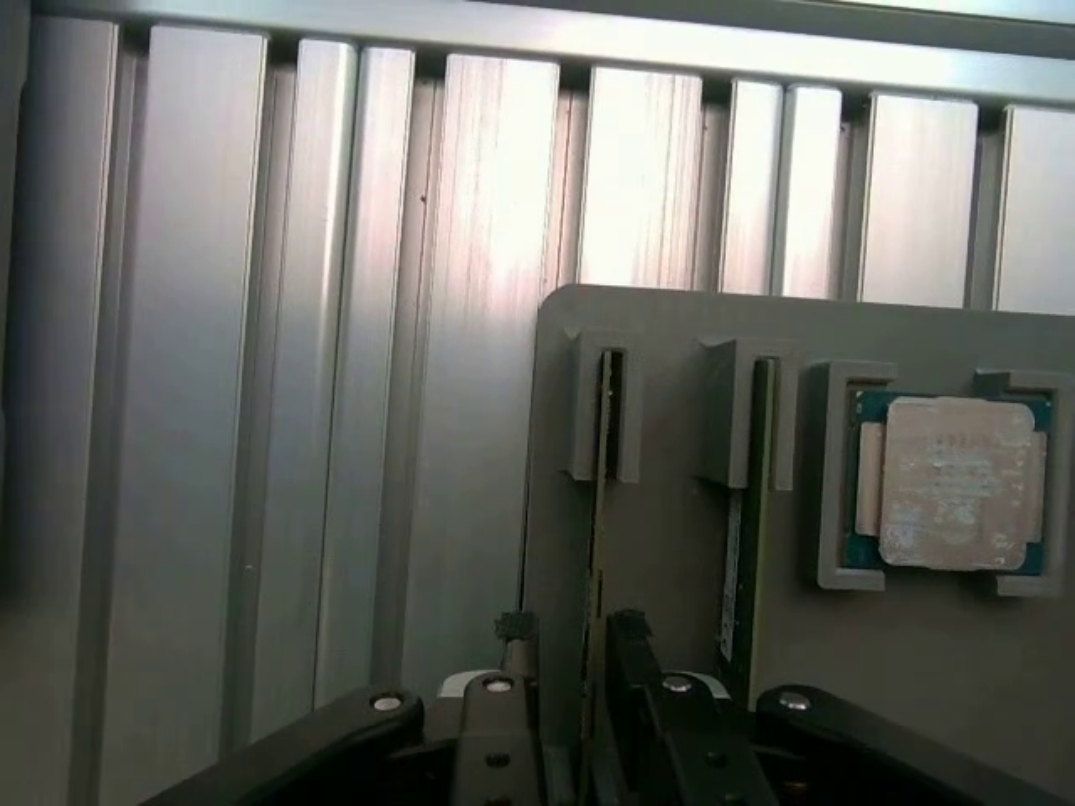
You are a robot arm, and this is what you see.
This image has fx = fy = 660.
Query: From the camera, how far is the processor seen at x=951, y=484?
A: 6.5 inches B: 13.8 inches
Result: A: 6.5 inches
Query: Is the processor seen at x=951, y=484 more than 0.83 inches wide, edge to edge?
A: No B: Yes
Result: B: Yes
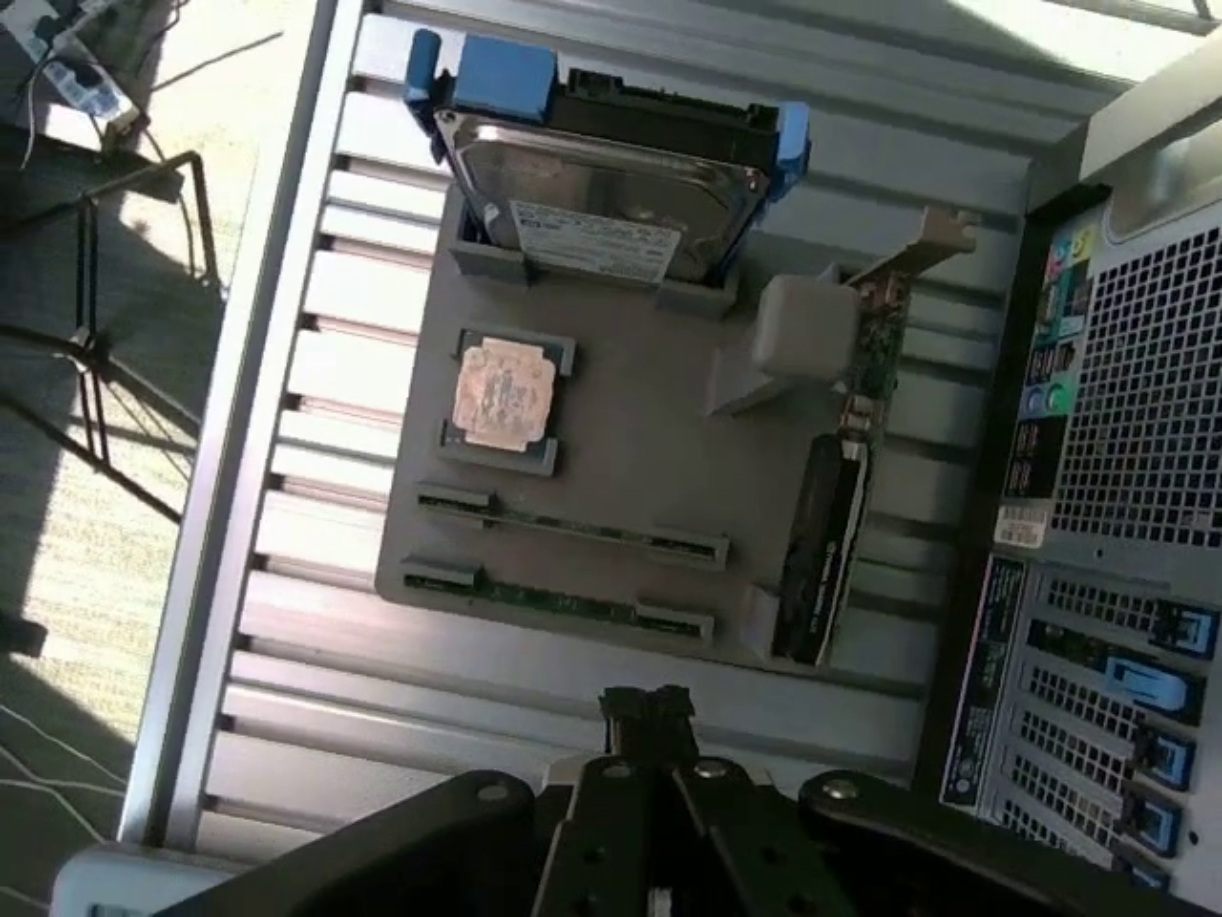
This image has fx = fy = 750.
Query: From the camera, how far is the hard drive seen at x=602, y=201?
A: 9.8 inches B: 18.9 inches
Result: A: 9.8 inches
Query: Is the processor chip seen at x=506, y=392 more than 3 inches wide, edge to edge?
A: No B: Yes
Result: A: No
